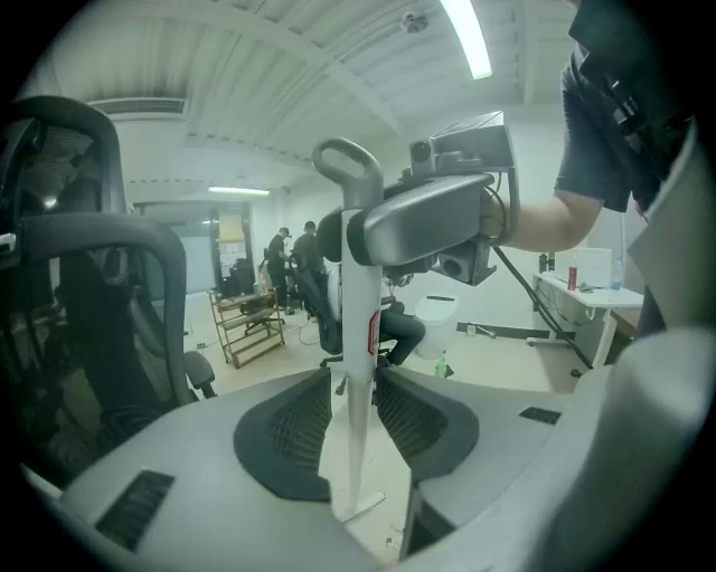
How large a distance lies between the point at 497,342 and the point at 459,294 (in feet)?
2.350

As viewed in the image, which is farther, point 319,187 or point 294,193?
point 294,193

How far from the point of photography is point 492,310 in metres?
1.609

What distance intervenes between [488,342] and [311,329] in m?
2.290

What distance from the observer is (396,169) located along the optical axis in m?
2.099

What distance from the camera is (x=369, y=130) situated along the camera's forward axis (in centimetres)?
207.6

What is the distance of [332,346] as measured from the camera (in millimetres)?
1117

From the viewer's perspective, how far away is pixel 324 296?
1.211 meters

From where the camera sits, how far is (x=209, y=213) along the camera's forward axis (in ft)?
9.976

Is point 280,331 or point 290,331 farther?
point 290,331

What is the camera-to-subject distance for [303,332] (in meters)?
2.289

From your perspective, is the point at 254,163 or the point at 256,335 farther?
the point at 254,163

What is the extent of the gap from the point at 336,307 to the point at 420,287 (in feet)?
4.671

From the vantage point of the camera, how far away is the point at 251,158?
2115 millimetres

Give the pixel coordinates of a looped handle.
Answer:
(356, 279)

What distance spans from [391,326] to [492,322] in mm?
1460

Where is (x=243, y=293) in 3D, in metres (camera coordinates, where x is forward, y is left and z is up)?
(2.115, 1.533, -0.187)

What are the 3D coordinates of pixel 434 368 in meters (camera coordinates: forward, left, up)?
(1.322, -0.729, -0.791)
